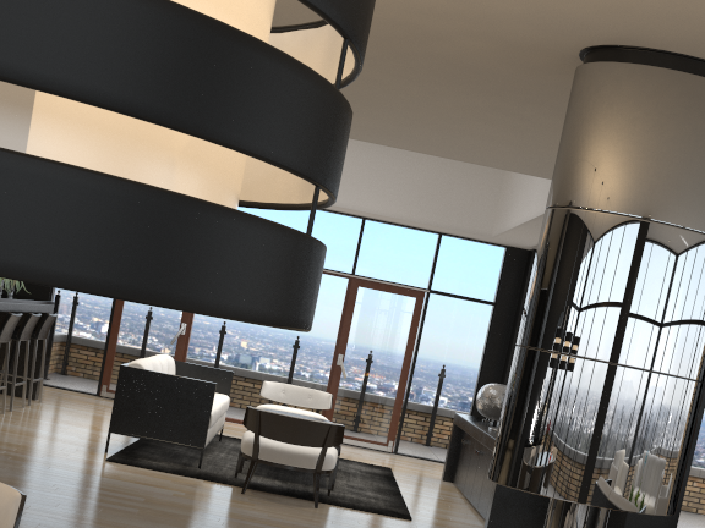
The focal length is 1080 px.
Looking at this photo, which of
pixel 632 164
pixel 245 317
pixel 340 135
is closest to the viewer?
pixel 245 317

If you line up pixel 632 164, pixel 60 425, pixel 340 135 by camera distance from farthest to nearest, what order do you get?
pixel 60 425, pixel 632 164, pixel 340 135

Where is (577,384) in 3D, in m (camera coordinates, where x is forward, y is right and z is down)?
(4.43, 0.92, 0.49)

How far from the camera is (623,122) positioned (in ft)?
14.8

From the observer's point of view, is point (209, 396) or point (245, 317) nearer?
point (245, 317)

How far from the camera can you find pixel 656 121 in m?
4.48

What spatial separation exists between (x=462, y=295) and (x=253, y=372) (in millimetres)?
3358

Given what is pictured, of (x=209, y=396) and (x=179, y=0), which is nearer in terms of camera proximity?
(x=179, y=0)

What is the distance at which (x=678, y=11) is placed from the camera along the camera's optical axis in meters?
4.03

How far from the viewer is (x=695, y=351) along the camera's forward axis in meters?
4.57

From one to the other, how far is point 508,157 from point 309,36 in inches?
259

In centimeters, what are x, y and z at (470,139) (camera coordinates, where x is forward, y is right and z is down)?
(712, 75, -77)

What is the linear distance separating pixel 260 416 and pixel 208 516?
129 cm

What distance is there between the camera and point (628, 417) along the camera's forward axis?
175 inches

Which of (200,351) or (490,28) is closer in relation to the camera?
(490,28)

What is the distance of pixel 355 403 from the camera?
13.0 metres

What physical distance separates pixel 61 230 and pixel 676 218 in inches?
164

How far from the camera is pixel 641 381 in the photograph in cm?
445

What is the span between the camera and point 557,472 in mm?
4408

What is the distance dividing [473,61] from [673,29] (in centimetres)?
119

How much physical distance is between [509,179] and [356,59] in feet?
38.1

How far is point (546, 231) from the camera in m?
4.63

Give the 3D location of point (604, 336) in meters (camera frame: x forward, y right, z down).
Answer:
(4.44, 1.02, 0.30)
